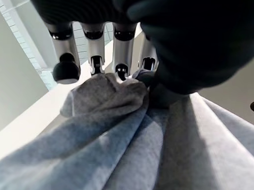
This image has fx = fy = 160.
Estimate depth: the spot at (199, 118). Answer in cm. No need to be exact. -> Close to 8 cm.
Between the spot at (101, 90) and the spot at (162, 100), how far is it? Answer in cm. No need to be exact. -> Somewhere around 3 cm.
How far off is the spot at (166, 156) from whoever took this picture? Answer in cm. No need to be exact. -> I'd estimate 7 cm.
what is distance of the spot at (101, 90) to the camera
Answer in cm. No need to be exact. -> Somewhere near 8 cm.
